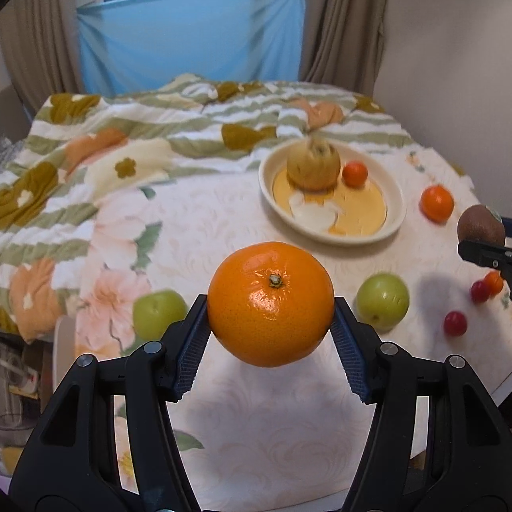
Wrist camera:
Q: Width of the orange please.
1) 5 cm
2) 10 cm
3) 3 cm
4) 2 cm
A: 1)
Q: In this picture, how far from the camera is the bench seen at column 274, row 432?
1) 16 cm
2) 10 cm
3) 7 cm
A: 1)
